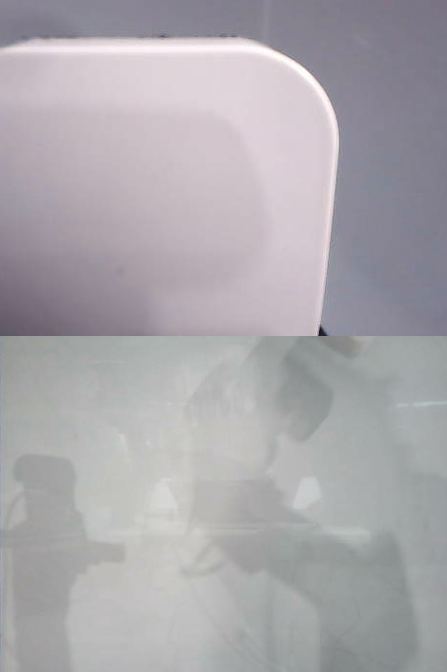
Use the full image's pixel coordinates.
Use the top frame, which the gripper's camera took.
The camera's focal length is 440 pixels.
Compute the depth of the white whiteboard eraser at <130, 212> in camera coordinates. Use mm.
71 millimetres from the camera.
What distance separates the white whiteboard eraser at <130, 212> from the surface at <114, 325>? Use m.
Just about 0.021 metres.
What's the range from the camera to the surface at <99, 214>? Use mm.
Somewhere near 71 millimetres.
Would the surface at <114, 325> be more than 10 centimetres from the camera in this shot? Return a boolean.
false
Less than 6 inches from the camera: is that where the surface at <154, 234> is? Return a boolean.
true
